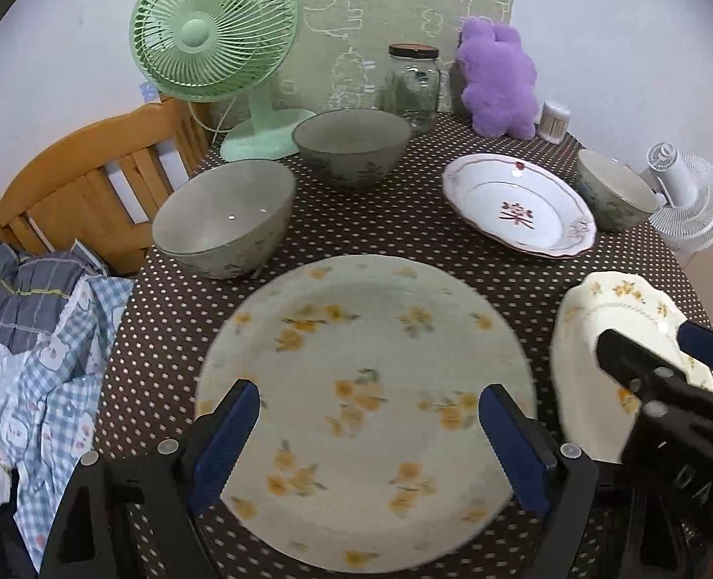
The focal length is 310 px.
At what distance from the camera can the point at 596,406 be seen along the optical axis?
0.534ft

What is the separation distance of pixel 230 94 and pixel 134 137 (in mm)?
323

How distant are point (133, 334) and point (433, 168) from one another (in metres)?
0.382

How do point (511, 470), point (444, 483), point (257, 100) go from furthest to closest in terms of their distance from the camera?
point (257, 100)
point (444, 483)
point (511, 470)

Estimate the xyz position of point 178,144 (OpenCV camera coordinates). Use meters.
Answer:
(-0.341, -0.278, 0.472)

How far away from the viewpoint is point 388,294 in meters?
0.216

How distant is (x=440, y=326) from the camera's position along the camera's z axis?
0.202 m

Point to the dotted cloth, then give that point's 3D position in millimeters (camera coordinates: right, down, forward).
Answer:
[405,230], at (47, -56, 291)

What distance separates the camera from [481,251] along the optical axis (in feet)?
0.892

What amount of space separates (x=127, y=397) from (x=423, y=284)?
256 millimetres

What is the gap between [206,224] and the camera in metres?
0.257

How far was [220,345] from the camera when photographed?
7.33 inches

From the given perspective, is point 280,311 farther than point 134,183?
No

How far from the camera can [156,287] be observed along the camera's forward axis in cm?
26.4

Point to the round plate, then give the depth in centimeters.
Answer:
[365,401], 18.8 centimeters

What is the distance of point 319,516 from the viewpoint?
0.132m

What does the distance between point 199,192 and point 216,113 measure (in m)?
0.333

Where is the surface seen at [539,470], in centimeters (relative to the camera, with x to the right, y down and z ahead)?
(4.7, 4.6, 5.9)

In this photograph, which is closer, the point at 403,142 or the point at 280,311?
the point at 280,311
